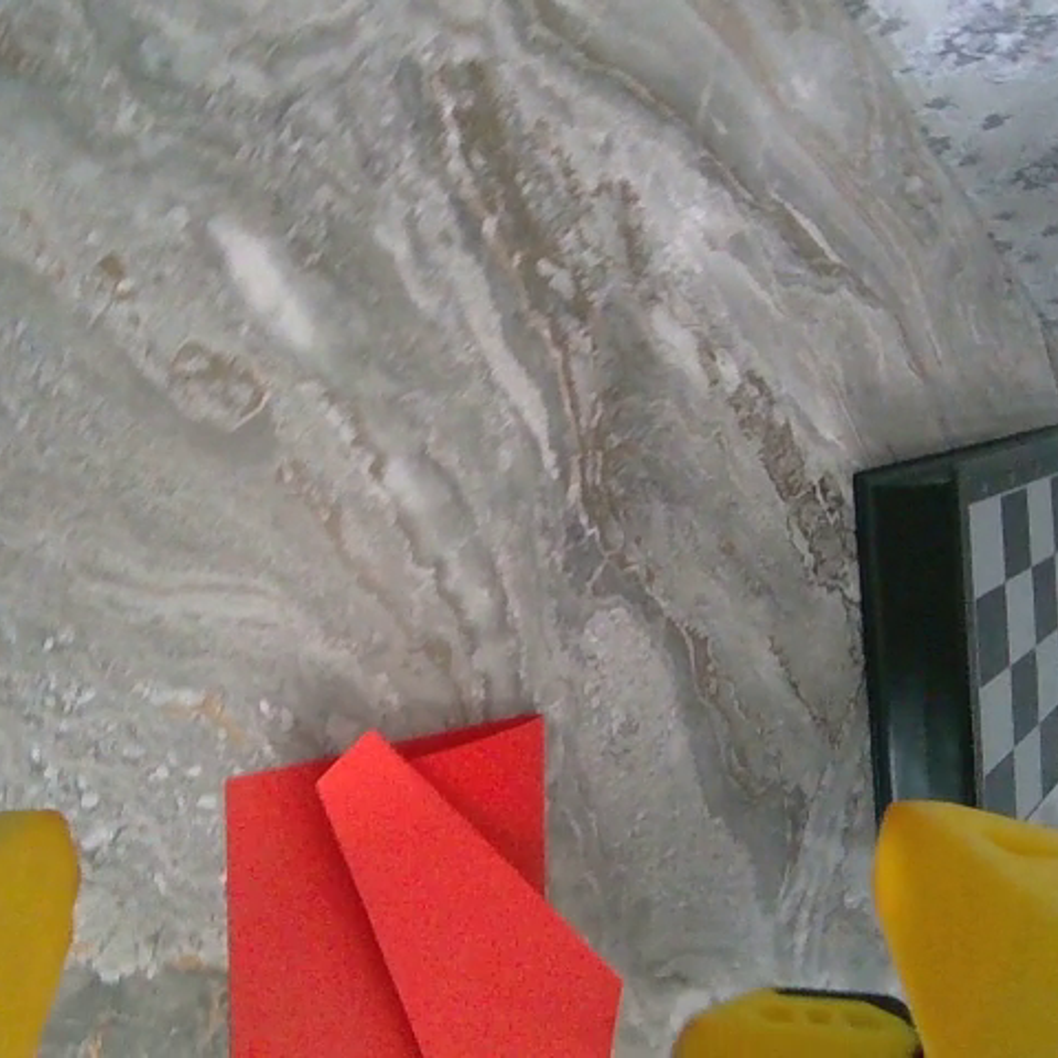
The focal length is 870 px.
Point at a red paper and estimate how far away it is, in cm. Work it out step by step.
Pixel: (494, 975)
Edges: (393, 982), (513, 868)
Size in the image = sqrt((513 - 393)**2 + (982 - 868)**2) = 166 px
Real size ~ 3.8 cm
Distance = focal length * real size / size in the image = 870 * 3.8 / 166 = 19.9 cm
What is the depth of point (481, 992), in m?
0.206
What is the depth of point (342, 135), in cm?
20.4
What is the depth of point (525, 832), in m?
0.239
